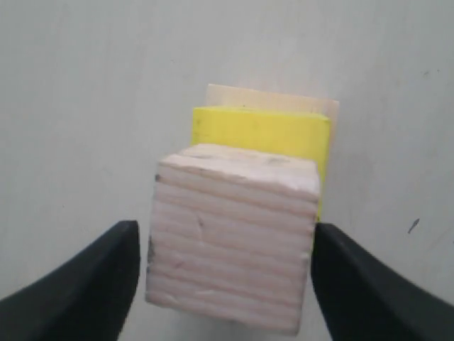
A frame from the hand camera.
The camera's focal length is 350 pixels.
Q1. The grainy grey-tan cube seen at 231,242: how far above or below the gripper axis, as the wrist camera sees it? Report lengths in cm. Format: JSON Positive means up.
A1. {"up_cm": 1.3}

